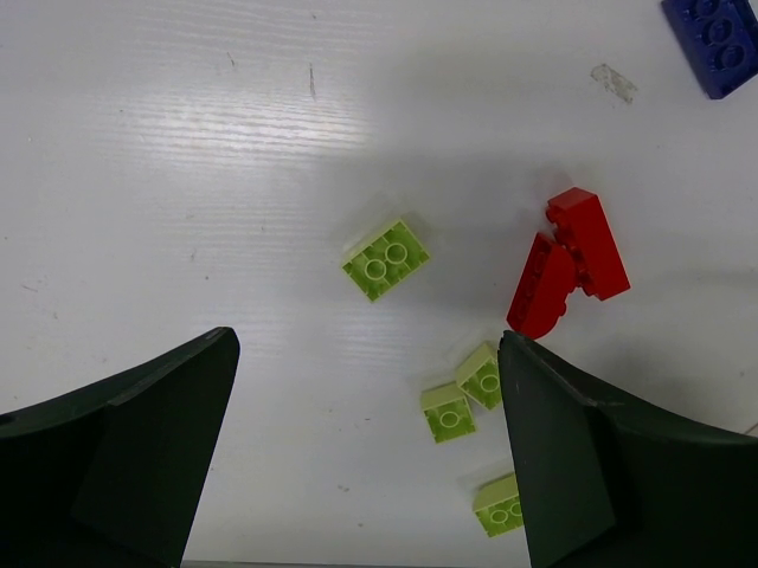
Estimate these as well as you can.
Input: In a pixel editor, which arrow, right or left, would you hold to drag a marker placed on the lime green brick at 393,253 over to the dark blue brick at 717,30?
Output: right
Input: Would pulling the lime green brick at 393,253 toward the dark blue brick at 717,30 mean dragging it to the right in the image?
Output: yes
